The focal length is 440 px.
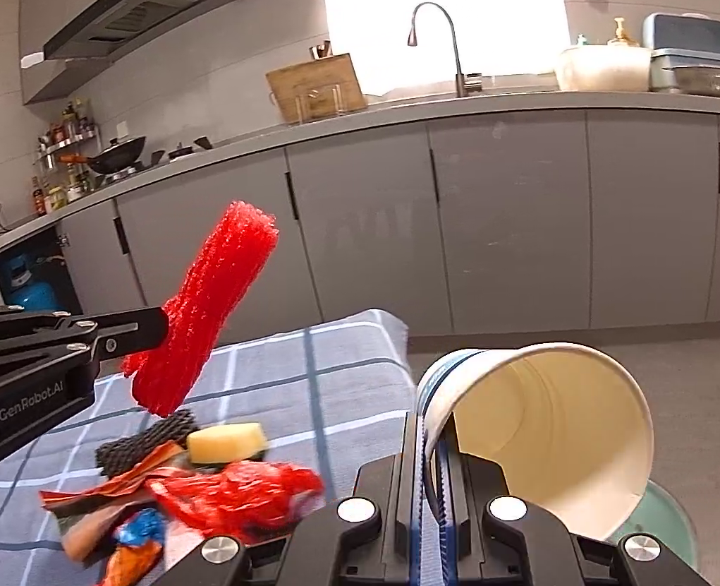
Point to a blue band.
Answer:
(448,369)

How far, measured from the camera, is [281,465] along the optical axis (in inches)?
11.94

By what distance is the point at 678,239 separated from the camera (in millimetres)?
977

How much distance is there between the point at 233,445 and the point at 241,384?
176 mm

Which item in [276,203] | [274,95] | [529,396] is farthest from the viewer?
[274,95]

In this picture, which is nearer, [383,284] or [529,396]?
[529,396]

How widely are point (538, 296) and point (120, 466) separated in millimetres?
1134

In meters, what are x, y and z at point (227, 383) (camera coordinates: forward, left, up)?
(0.500, 0.162, -0.105)

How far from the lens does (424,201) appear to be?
117.1 centimetres

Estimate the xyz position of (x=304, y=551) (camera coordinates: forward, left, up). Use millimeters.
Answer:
(66, 11, -45)

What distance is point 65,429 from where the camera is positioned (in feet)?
1.527

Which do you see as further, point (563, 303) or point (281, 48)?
point (281, 48)

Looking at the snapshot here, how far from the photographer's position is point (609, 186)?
3.255ft

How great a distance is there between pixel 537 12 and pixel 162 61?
5.678 ft

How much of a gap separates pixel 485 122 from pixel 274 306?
2.924 feet

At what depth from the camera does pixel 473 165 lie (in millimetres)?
1092

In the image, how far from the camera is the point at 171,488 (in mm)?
232

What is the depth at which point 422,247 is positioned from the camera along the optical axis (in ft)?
4.034
